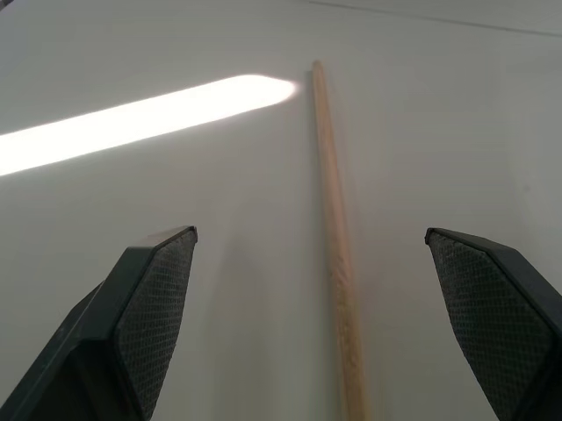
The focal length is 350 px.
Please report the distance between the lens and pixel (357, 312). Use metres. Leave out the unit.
0.117

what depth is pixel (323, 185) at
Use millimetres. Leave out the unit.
148

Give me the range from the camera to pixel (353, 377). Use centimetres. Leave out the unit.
10.9

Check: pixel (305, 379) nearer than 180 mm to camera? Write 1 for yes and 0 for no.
1

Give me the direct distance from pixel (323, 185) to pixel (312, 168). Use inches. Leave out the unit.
0.4

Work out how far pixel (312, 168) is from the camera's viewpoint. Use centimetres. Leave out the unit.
15.4

